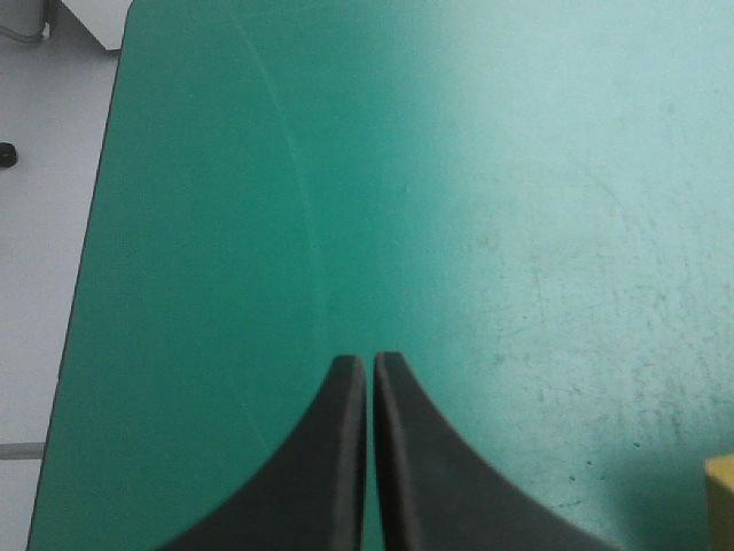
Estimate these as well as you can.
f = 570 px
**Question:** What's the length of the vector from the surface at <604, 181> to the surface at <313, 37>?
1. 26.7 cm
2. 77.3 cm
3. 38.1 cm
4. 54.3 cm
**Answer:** 1. 26.7 cm

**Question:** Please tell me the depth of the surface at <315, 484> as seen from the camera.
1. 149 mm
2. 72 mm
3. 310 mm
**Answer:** 2. 72 mm

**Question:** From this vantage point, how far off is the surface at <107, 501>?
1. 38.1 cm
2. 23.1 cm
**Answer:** 1. 38.1 cm

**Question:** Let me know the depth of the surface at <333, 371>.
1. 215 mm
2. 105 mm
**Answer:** 2. 105 mm

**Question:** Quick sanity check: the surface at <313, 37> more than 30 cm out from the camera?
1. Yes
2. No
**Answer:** 1. Yes

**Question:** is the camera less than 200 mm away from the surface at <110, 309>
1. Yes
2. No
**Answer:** 2. No

